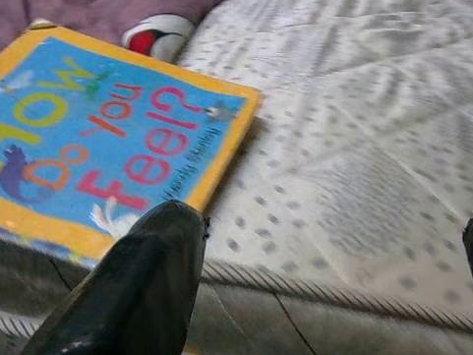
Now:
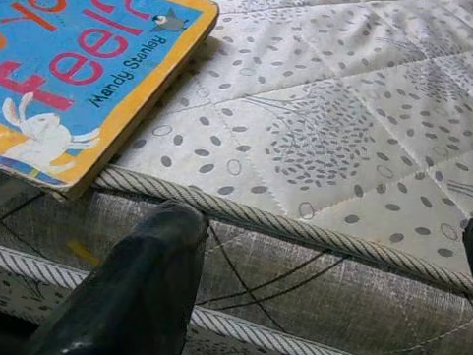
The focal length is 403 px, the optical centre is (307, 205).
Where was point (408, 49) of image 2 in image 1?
[433, 102]
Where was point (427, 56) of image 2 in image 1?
[452, 107]
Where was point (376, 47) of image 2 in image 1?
[403, 105]
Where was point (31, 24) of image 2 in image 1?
[106, 133]
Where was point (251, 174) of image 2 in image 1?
[310, 248]
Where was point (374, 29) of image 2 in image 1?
[398, 86]
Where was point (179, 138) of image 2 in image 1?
[241, 220]
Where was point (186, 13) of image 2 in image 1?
[232, 102]
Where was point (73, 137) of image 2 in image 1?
hidden
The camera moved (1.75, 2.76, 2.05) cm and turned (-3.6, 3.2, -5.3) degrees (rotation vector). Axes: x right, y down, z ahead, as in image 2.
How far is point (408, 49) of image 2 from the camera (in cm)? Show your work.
Same point in image 1: (433, 102)
Lens distortion: small
Corrected for the turn = (433, 102) rotated by (3.6, -3.2, 5.3) degrees = (421, 88)
Shift in y = 88 - 49 = 39 px
Pixels from centre = 88 - 205 = -117 px
Depth = (focal length * move down - pixels from centre * move ahead) / shift = (403 * 2.76 - (-117) * 2.05) / 39 = (1112.28 - (-239.85)) / 39 = 1352.13 / 39 = 34.7 cm
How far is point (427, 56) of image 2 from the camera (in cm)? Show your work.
Same point in image 1: (452, 107)
Lens distortion: small
Corrected for the turn = (452, 107) rotated by (3.6, -3.2, 5.3) degrees = (439, 95)
Shift in y = 95 - 56 = 39 px
Pixels from centre = 95 - 205 = -110 px
Depth = (focal length * move down - pixels from centre * move ahead) / shift = (403 * 2.76 - (-110) * 2.05) / 39 = (1112.28 - (-225.5)) / 39 = 1337.78 / 39 = 34.3 cm
